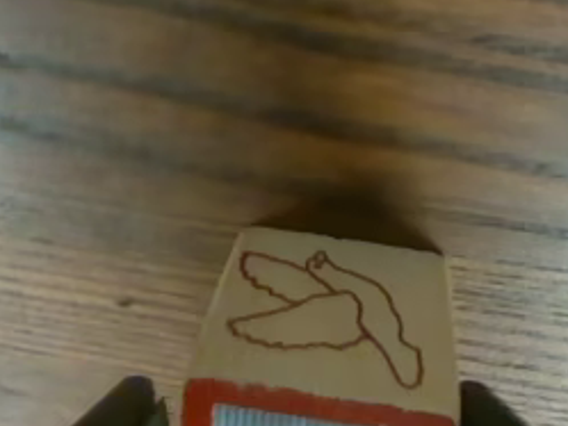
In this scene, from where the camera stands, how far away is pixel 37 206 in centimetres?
11.1

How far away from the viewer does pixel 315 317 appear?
89 millimetres

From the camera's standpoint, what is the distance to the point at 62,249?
11.4 cm

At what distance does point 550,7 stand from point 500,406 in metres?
0.05

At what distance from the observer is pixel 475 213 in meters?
0.10

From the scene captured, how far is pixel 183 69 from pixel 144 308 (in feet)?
0.13

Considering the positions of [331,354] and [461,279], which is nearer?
[331,354]

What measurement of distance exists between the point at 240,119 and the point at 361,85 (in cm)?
1.7

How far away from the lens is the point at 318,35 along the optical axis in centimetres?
9.1

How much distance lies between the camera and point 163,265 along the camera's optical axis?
11.3 cm

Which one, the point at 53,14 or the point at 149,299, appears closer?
the point at 53,14

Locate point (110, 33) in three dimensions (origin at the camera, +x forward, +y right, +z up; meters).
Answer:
(0.095, -0.022, 0.023)

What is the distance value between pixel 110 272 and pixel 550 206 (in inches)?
2.56

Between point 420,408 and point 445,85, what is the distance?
39mm

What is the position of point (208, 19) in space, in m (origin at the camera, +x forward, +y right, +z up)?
(0.092, -0.009, 0.024)

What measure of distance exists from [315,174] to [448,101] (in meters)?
0.02

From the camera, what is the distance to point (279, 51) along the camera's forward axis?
0.303ft

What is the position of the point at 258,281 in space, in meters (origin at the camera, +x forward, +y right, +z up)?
(0.095, -0.003, -0.008)

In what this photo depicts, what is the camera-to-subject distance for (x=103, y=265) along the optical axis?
4.50 inches

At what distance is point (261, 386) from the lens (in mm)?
81

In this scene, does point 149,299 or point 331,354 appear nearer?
point 331,354
